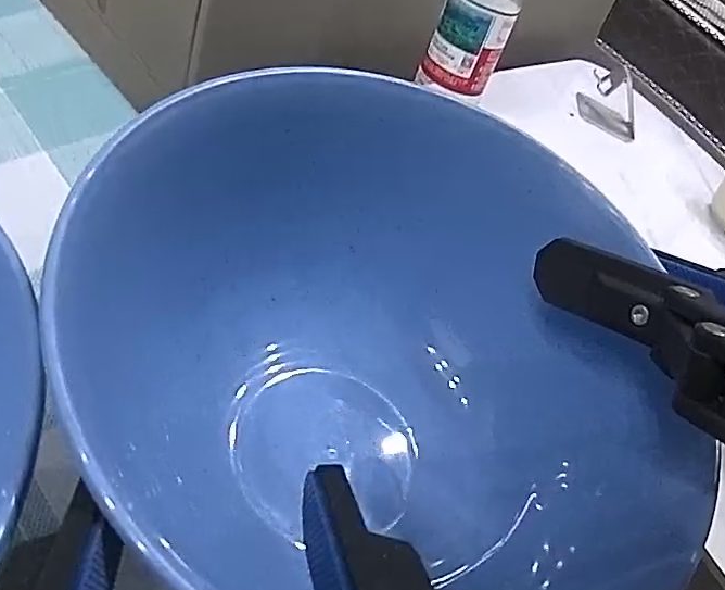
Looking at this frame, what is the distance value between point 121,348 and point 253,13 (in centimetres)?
46.7

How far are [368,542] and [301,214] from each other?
0.13 metres

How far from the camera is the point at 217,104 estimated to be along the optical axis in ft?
0.56

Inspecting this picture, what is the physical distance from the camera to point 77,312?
0.12 meters

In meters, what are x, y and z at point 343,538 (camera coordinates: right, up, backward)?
(-0.002, -0.036, -0.095)

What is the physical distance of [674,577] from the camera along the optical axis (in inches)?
5.30

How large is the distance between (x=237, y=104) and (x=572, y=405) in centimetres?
13.0

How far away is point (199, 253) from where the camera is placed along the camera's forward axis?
0.18 meters

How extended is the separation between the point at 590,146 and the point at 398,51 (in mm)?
239

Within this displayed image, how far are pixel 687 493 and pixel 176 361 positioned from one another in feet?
0.46

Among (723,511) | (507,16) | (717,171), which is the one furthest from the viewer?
(717,171)

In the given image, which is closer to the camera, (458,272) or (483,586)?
(483,586)

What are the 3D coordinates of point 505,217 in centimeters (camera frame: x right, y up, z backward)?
(4.6, 2.4, -20.7)

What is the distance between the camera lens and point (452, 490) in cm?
20.1

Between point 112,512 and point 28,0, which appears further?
point 28,0

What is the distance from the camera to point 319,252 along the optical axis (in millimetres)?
211

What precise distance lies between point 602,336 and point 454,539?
0.243ft

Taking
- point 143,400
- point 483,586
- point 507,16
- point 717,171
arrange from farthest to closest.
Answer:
1. point 717,171
2. point 507,16
3. point 483,586
4. point 143,400

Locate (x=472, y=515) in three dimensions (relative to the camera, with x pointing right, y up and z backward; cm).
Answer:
(3.5, -6.6, -19.4)

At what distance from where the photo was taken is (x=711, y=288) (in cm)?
17.9

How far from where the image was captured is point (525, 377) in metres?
0.20

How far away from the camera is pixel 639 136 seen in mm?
796

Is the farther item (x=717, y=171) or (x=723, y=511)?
(x=717, y=171)
